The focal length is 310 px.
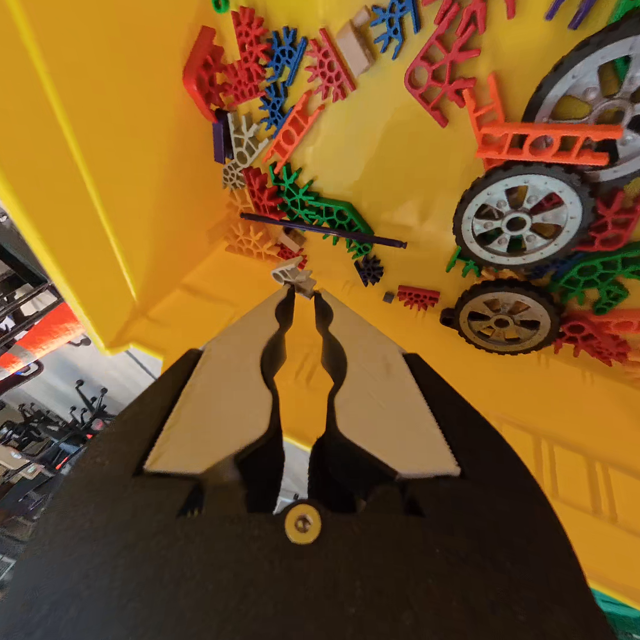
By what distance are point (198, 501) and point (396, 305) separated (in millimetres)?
154

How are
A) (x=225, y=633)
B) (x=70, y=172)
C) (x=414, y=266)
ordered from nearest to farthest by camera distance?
(x=225, y=633), (x=70, y=172), (x=414, y=266)

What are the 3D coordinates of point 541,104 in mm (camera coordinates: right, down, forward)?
(70, -68, 103)

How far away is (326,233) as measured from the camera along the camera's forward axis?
0.556 feet

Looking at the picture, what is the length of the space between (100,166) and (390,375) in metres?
0.124

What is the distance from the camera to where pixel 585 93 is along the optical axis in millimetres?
99

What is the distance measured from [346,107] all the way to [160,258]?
0.364 feet

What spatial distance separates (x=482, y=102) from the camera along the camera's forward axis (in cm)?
11.6

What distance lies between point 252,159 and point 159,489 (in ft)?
0.489

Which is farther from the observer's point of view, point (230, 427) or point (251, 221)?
point (251, 221)

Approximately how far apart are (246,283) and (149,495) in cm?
14.2

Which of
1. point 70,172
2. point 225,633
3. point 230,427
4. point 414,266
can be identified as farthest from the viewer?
point 414,266

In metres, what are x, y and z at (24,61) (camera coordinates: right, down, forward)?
(-0.079, -0.069, 0.082)

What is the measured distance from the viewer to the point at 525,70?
0.105 m

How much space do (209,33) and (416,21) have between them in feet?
0.260

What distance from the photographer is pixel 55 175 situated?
10.0cm

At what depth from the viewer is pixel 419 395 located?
0.270 feet

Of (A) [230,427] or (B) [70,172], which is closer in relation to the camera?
(A) [230,427]

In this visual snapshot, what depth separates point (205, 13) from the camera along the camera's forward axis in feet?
0.408

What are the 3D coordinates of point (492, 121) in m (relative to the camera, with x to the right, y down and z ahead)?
(0.061, -0.071, 0.115)

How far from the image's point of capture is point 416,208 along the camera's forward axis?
0.491ft

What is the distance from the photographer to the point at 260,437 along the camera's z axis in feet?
0.227

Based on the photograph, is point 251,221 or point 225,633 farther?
point 251,221
